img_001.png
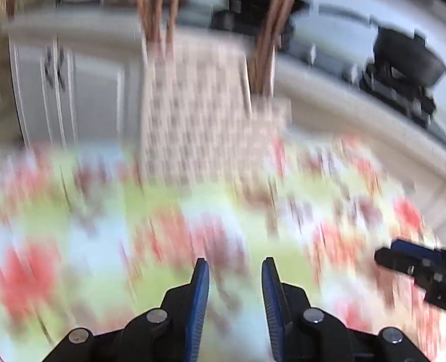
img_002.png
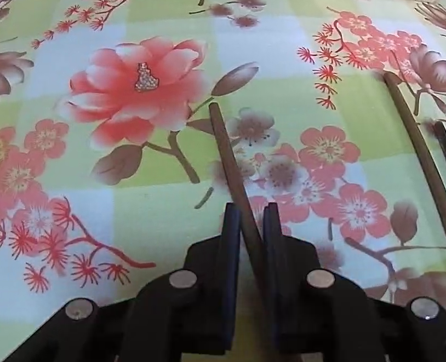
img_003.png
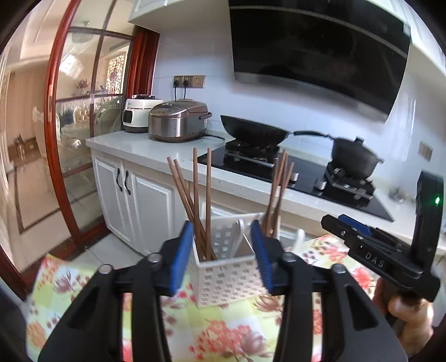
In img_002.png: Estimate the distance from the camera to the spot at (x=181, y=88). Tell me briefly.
Maybe 16.6 cm.
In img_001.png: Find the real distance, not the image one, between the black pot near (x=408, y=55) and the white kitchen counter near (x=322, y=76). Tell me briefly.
28.2 cm or so.
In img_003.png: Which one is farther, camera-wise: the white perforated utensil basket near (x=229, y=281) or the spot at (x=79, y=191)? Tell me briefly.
That would be the spot at (x=79, y=191).
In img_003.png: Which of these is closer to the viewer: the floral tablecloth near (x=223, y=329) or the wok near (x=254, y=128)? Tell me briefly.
The floral tablecloth is in front.
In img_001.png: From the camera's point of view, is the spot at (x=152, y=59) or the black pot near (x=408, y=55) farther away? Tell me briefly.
The farther one is the black pot near (x=408, y=55).
